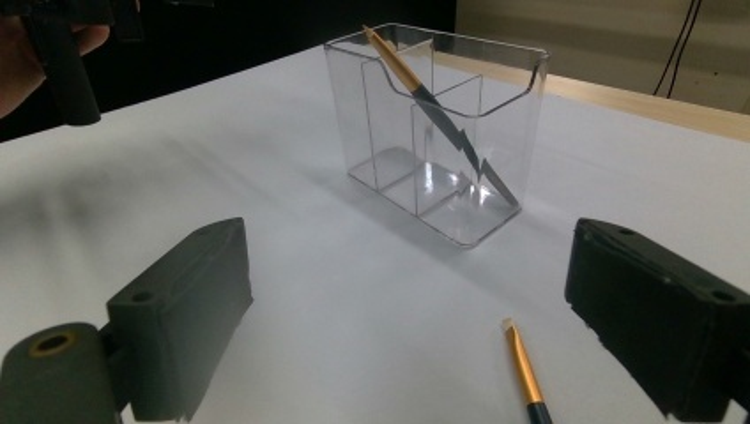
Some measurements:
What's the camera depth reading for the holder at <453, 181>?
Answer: 20.7 centimeters
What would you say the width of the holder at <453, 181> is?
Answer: 13.1 centimeters
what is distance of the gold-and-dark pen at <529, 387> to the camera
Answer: 15.5 centimeters
